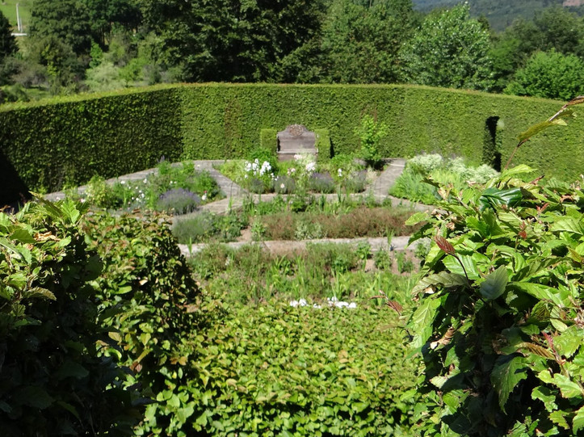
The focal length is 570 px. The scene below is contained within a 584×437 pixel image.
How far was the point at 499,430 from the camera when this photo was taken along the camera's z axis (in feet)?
6.17

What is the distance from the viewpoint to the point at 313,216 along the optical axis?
30.8 ft

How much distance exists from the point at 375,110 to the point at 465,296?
14.9 meters

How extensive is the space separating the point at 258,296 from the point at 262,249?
130 cm

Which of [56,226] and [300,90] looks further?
[300,90]

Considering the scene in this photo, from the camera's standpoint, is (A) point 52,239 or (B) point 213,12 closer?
(A) point 52,239

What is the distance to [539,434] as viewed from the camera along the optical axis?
5.57 ft

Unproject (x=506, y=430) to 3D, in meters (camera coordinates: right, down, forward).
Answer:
(0.71, 0.70, 1.88)

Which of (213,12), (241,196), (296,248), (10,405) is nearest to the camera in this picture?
(10,405)

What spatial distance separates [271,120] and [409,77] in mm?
12110

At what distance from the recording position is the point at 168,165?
13.0 metres

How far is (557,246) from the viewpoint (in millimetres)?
2009

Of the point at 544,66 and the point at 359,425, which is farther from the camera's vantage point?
the point at 544,66

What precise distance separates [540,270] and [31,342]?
1.56 metres

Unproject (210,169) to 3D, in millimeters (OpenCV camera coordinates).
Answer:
(-2090, -1275, 14670)

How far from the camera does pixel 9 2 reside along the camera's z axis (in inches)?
2886

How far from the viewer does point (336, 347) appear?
3.88 m

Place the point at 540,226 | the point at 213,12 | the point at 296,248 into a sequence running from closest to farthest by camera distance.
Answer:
the point at 540,226
the point at 296,248
the point at 213,12

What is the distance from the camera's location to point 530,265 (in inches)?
71.2

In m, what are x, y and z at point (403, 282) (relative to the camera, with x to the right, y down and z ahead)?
(1.24, 0.70, 6.28)

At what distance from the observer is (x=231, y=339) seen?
3878 mm

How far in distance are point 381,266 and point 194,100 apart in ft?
33.1

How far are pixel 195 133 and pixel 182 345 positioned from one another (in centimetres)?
1323
